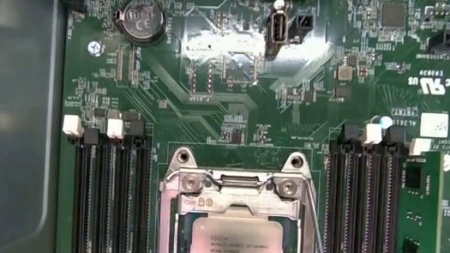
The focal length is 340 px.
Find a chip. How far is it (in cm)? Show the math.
Pixel: (394, 16)
Opposite edges: (381, 15), (405, 15)
Size in pixels = 405 − 381 = 24 px
Physical size ≈ 1.2 cm
Depth = focal length × physical size / size in pixels = 340 × 1.2 / 24 = 17.0 cm
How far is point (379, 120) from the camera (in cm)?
16.5
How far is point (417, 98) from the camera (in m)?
0.165
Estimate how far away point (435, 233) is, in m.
0.133
